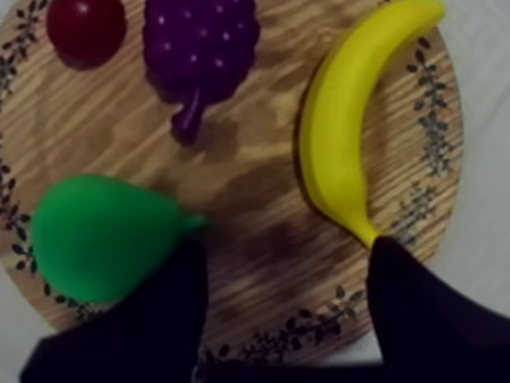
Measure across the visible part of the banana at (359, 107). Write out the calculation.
Real span: about 13.4 cm
Edge pixels: (328, 218), (389, 2)
Span in the image = sqrt((389 - 328)^2 + (218 - 2)^2) = 224 px
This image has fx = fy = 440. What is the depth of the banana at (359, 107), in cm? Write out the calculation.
Depth = focal length * real span / span in the image = 440 * 13.4 / 224 = 26.3 cm
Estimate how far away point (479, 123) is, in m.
0.282
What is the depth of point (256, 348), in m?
0.258
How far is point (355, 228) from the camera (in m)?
0.259
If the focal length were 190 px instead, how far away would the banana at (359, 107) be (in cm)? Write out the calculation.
Depth = focal length * real span / span in the image = 190 * 13.4 / 224 = 11.4 cm
